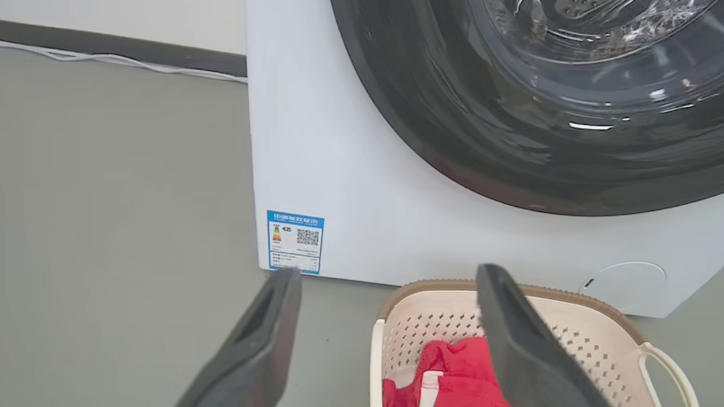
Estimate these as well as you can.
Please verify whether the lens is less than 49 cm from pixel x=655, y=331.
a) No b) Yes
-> a
